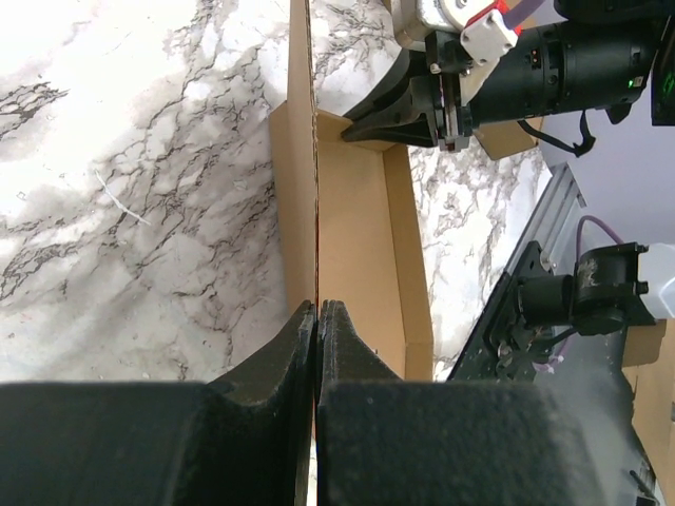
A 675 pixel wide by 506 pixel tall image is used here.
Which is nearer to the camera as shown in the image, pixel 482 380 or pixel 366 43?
pixel 366 43

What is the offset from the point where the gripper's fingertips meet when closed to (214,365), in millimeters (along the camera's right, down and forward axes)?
(-76, 52, 122)

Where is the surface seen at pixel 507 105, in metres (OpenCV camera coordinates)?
(0.108, -0.099, 0.266)

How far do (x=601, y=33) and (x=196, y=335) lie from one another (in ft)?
1.001

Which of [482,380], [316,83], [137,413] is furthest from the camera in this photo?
[482,380]

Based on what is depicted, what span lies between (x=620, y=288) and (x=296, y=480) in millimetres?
445

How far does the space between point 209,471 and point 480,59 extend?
0.222 meters

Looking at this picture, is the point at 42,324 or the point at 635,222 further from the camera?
the point at 635,222

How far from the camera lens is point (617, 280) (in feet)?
1.373

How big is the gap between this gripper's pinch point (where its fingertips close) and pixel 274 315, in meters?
0.164

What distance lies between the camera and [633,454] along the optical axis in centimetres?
71.3

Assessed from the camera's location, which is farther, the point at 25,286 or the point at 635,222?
the point at 635,222

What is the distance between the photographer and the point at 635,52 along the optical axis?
0.775 feet

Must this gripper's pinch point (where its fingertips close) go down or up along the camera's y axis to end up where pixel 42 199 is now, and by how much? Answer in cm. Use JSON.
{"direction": "up", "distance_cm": 5.1}

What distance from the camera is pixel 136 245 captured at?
251mm

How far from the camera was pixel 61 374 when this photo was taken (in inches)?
8.57

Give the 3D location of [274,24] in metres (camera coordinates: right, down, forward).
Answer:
(-0.056, -0.197, 0.346)

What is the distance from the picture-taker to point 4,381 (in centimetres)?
20.2

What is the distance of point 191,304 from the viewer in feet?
0.877

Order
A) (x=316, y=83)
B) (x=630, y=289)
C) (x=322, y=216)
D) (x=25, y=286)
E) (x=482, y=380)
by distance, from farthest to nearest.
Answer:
1. (x=482, y=380)
2. (x=630, y=289)
3. (x=316, y=83)
4. (x=322, y=216)
5. (x=25, y=286)

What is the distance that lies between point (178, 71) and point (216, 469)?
0.307m

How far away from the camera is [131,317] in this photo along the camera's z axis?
9.58 inches

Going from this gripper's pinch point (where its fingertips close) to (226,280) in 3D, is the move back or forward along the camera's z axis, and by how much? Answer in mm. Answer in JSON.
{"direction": "forward", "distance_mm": 136}

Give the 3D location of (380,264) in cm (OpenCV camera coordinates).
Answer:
(3.5, 0.5, 37.3)

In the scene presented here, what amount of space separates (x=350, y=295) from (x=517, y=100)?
0.612ft

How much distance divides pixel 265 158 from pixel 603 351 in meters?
0.673

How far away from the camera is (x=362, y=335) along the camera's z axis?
346mm
